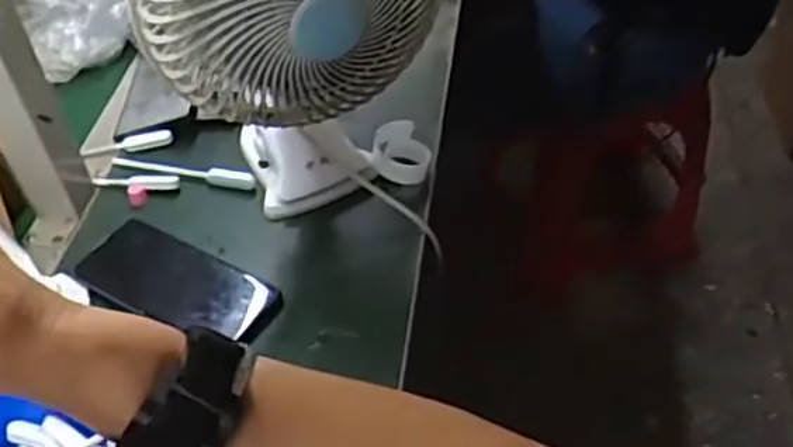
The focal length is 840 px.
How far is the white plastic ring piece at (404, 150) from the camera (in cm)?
75.9
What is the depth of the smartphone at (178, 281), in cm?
66.7
